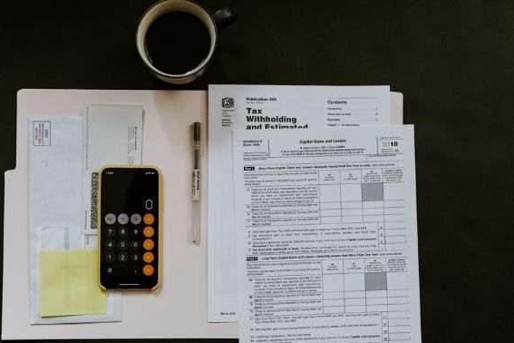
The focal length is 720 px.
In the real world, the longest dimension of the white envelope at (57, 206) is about 0.240 m.
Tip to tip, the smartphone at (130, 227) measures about 0.143 m.
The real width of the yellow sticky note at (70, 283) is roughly 0.073 m.
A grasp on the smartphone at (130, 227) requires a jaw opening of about 0.073 m.
